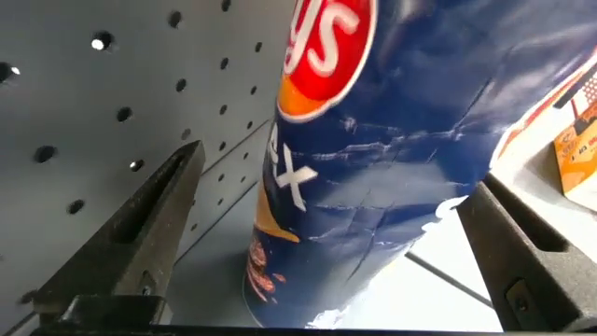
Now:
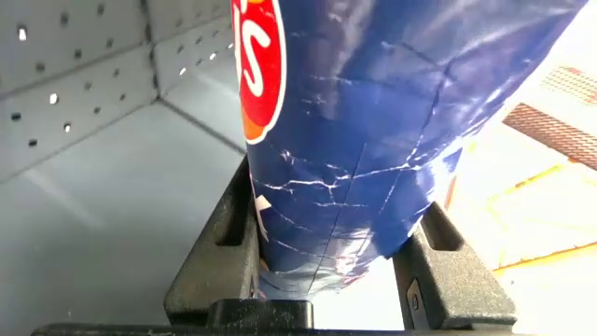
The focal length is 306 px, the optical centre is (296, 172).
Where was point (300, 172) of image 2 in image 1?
on the gripper
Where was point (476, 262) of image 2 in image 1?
on the gripper
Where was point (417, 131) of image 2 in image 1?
moved
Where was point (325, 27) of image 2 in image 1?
moved
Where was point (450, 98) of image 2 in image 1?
moved
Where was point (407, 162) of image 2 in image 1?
moved
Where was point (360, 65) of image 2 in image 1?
moved
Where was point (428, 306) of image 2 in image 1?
on the gripper
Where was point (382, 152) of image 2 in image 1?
moved
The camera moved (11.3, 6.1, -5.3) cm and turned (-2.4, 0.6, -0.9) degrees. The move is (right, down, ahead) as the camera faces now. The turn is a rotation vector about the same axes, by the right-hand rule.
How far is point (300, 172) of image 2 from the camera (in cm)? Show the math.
Match in image 1: it moves with the camera, so can't triangulate
Depth by eye ≈ 6.2 cm
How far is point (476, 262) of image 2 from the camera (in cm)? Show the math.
Match in image 1: it moves with the camera, so can't triangulate
Depth by eye ≈ 8.0 cm
